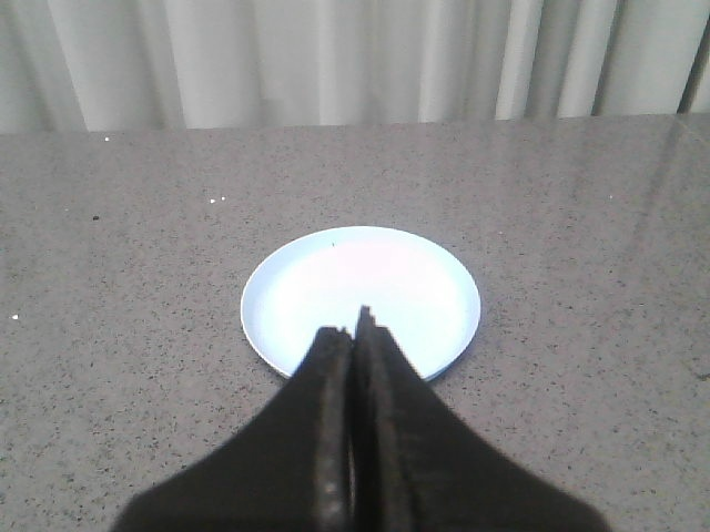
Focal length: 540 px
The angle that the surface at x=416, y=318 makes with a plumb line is 88°.
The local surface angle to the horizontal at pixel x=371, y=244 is 34°.
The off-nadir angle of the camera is 51°.
